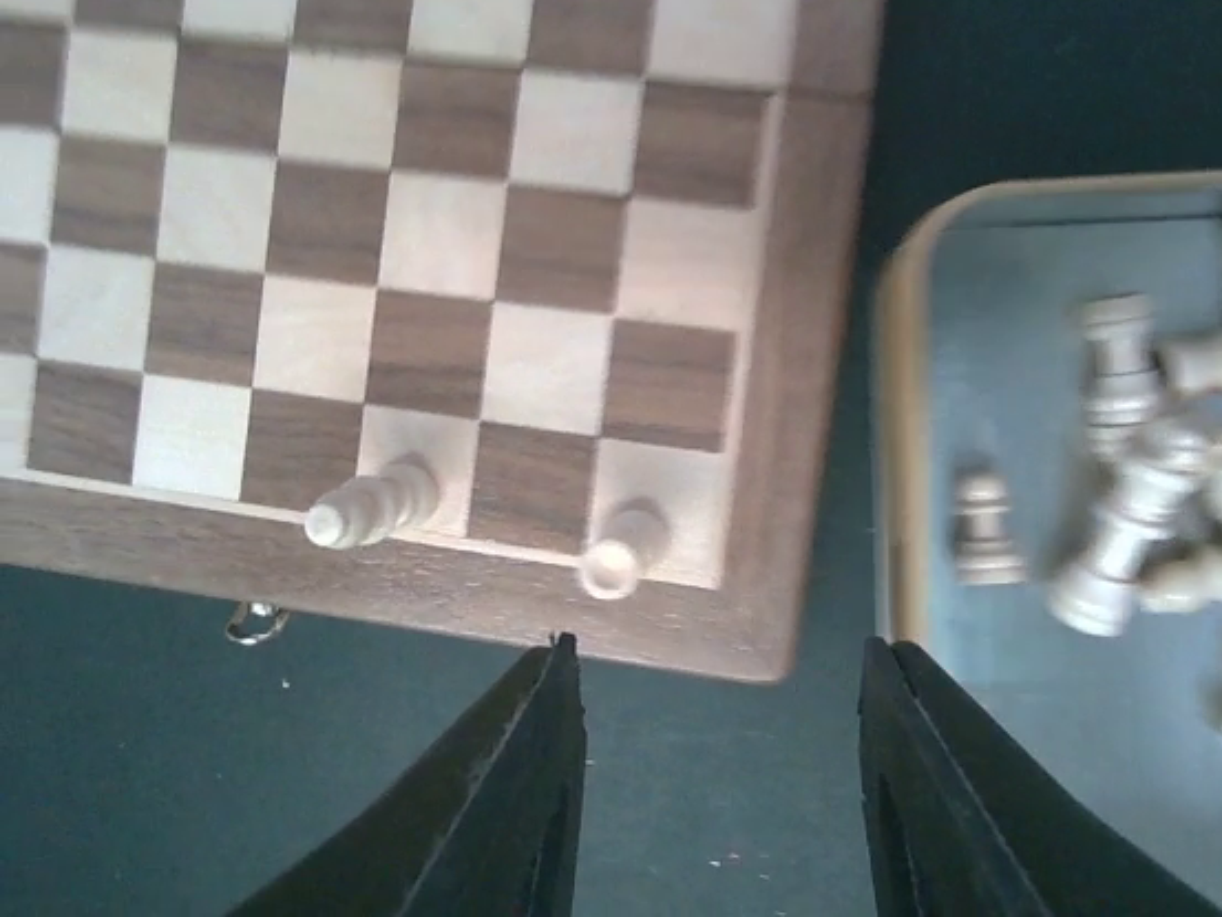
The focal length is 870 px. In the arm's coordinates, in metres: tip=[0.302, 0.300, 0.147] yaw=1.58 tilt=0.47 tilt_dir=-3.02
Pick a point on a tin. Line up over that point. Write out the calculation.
Tin: at (896, 407)
Going straight down, the gripper lands at: (747, 532)
Offset right in the picture: about 0.033 m
Offset up in the picture: about 0.031 m
Picture right, in the arm's axes = (cos(yaw), sin(yaw)) = (cos(1.58), sin(1.58)) = (-0.009, 1.000)
Picture up, in the arm's axes = (-sin(yaw), cos(yaw)) = (-1.000, -0.009)
Move = offset right * picture right + offset up * picture up = 0.033 * (-0.009, 1.000) + 0.031 * (-1.000, -0.009) = (-0.031, 0.033) m
Target = tip + move = (0.302, 0.300) + (-0.031, 0.033) = (0.271, 0.333) m
Distance to move = sqrt((-0.031)^2 + 0.033^2) = 0.045 m
Already lined up (within 0.02 m)? 0.045 >= 0.02, so no
